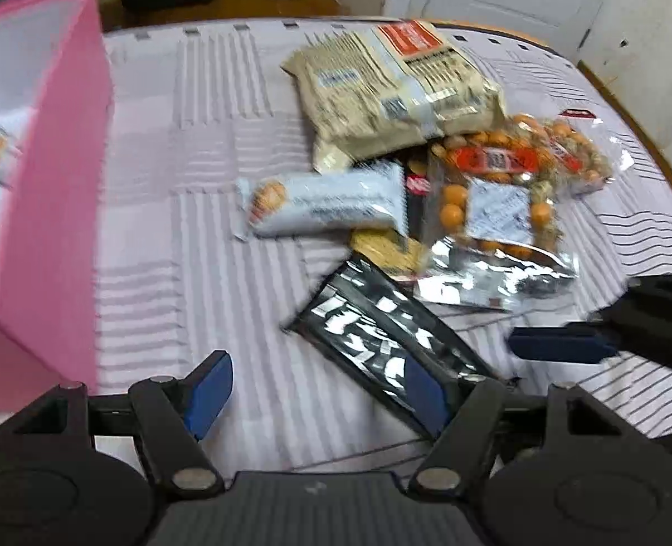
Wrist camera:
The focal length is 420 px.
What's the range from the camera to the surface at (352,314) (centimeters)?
about 20.8 centimeters

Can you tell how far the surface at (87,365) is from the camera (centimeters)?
about 17.5 centimeters

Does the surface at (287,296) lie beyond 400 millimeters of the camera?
nope

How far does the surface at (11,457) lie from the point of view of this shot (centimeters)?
about 5.2 centimeters

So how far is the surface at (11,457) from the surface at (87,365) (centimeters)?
about 13.9 centimeters

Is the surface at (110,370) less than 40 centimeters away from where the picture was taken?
yep

